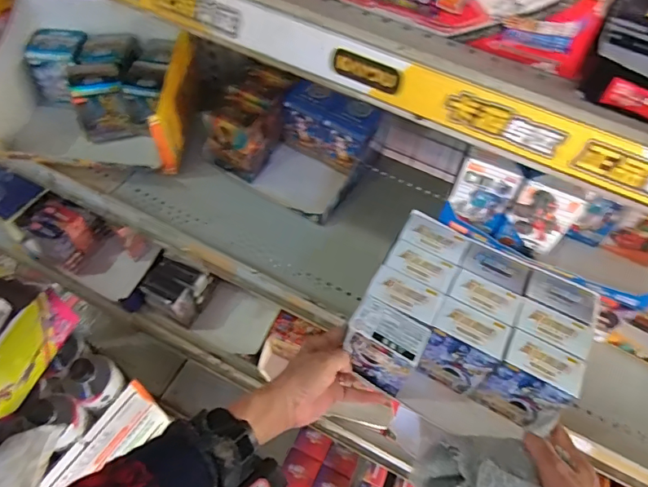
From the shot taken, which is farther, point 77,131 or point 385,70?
point 77,131

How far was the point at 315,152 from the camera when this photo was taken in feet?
2.366

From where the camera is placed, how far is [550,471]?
0.416 metres

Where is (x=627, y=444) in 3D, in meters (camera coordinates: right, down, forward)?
(0.339, 0.224, 0.535)

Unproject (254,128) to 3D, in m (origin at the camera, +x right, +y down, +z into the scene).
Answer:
(-0.092, -0.155, 0.637)

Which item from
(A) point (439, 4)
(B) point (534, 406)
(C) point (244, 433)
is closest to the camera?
(A) point (439, 4)

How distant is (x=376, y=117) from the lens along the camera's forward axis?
0.641m

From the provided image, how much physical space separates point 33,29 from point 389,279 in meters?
0.634

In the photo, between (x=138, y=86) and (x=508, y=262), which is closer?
(x=508, y=262)

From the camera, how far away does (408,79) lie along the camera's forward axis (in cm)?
27.1

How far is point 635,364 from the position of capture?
571mm

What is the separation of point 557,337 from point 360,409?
1.253 ft

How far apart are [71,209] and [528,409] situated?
32.95 inches

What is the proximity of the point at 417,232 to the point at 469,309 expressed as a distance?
102mm

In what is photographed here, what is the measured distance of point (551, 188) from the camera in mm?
441

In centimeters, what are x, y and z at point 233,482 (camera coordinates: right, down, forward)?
(-7.5, 19.9, 41.5)

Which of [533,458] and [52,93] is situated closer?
[533,458]

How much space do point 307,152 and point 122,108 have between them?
27.3 cm

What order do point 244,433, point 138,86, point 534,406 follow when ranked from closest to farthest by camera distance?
point 244,433 < point 534,406 < point 138,86

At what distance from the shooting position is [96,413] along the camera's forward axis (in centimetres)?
72.8

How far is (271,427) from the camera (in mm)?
449

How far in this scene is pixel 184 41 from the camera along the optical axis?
26.81 inches

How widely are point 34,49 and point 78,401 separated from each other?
1.685 feet
